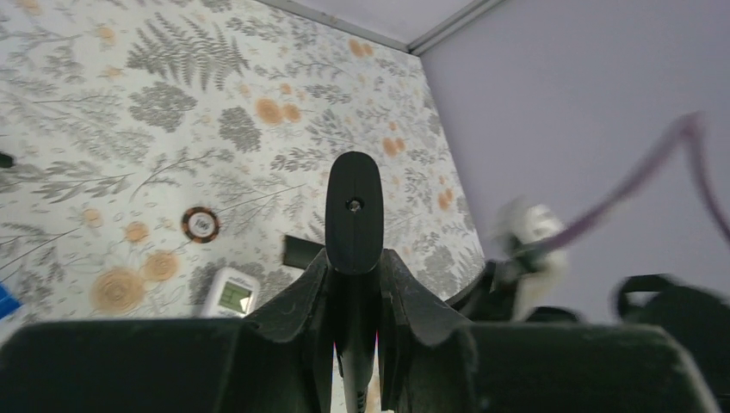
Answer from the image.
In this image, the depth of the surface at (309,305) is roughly 8.7 centimetres.
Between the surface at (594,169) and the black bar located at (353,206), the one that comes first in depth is the black bar located at (353,206).
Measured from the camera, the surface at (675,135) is 64.3 centimetres away.
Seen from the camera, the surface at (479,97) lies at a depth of 85.4 centimetres.
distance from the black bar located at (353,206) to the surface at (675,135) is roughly 78.2 centimetres
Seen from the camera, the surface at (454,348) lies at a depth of 4.0 centimetres.
